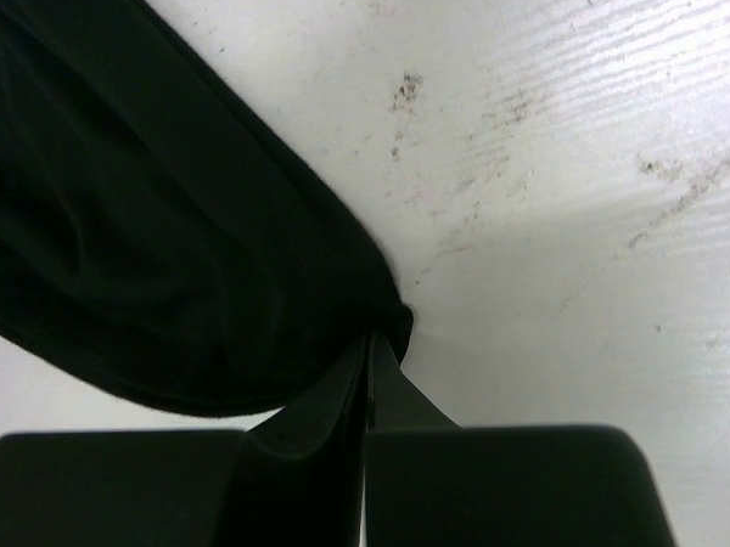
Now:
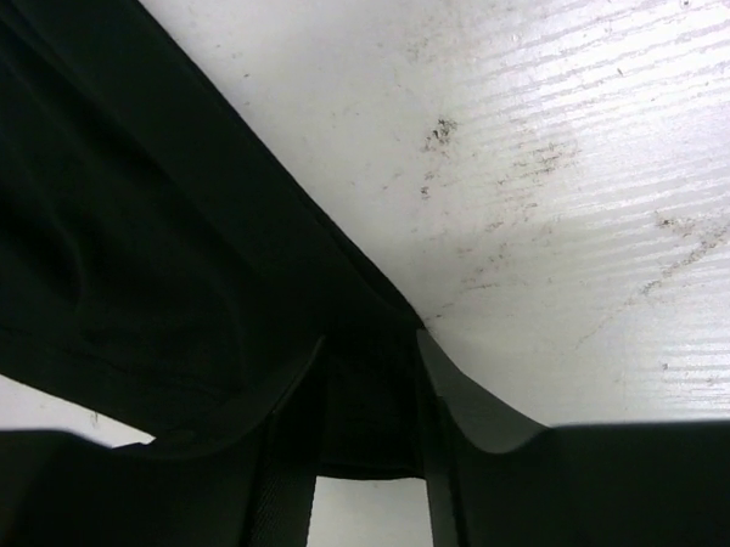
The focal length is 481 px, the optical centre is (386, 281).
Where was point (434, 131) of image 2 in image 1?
[401, 89]
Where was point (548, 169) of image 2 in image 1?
[518, 118]
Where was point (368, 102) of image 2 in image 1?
[334, 65]
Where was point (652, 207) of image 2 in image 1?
[634, 151]
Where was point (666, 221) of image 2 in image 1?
[649, 166]
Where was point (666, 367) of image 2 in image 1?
[659, 329]
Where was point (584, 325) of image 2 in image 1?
[567, 285]
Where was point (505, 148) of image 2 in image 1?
[473, 100]
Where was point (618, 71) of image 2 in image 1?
[588, 1]
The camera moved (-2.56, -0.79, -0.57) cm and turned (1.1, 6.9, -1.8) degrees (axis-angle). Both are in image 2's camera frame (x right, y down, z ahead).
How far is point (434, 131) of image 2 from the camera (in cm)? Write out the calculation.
In image 1: (401, 89)
Lens distortion: small
With the camera's turn undone = (401, 89) rotated by (-1.1, -6.9, 1.8) degrees = (349, 99)
Disparity in x = 349 - 434 = -85 px
Pixels from centre = 349 - 386 = -37 px
Depth = (focal length · move right - pixels from centre · move ahead) / disparity = (481 · (-2.56) - (-37) · (-0.57)) / (-85) = (-1231.36 - 21.09) / (-85) = -1252.45 / (-85) = 14.7 cm
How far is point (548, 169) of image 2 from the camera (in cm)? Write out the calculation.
In image 1: (518, 118)
Lens distortion: small
With the camera's turn undone = (518, 118) rotated by (-1.1, -6.9, 1.8) degrees = (462, 135)
Disparity in x = 462 - 548 = -86 px
Pixels from centre = 462 - 386 = 76 px
Depth = (focal length · move right - pixels from centre · move ahead) / disparity = (481 · (-2.56) - 76 · (-0.57)) / (-86) = (-1231.36 - (-43.32)) / (-86) = -1188.04 / (-86) = 13.8 cm
